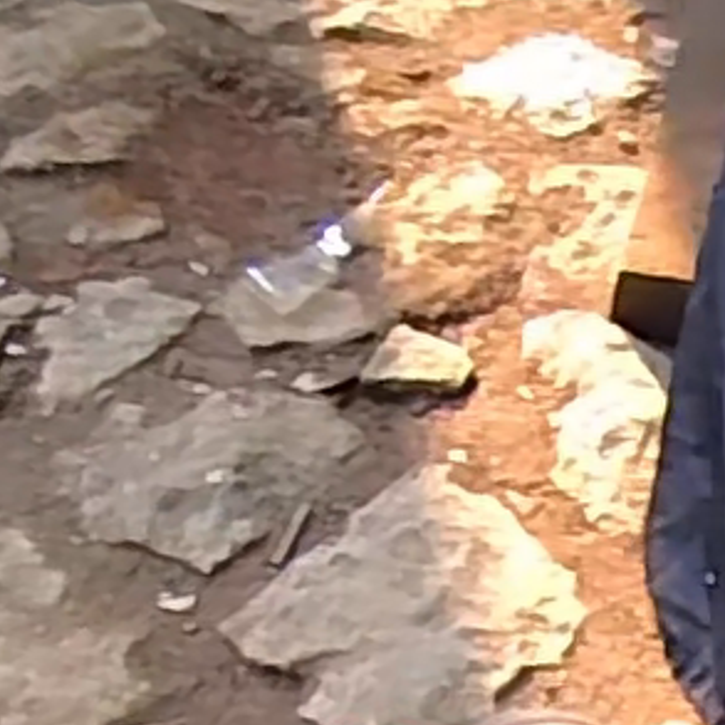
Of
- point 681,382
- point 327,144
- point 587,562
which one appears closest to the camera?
point 681,382

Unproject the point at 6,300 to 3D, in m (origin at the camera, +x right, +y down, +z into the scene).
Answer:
(-0.246, -0.042, 1.046)

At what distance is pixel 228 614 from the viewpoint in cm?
83.8

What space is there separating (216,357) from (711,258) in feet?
1.65

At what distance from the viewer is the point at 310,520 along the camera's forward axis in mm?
882

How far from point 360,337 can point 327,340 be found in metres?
0.02

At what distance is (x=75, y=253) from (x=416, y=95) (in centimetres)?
33.4

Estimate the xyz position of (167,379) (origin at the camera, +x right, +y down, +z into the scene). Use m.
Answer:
(-0.129, 0.012, 0.987)

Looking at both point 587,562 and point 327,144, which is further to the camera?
point 327,144

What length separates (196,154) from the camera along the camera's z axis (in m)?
1.19

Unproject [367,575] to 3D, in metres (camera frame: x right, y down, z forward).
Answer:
(0.003, 0.123, 0.842)

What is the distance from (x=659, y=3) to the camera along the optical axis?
136.5 centimetres

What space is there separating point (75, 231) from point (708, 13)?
553mm

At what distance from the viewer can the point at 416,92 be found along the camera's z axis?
4.137 feet

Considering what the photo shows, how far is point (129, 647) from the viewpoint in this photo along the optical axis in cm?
82.2

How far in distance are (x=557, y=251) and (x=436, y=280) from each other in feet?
0.31

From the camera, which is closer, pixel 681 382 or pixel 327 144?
pixel 681 382

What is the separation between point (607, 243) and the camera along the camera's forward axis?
108.5cm

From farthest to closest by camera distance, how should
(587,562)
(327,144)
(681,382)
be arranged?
(327,144)
(587,562)
(681,382)

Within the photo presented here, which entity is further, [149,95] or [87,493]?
[149,95]

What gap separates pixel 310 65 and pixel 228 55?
0.07 m

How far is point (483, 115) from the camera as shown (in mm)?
1225

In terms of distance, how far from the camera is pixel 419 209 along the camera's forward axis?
112.5cm
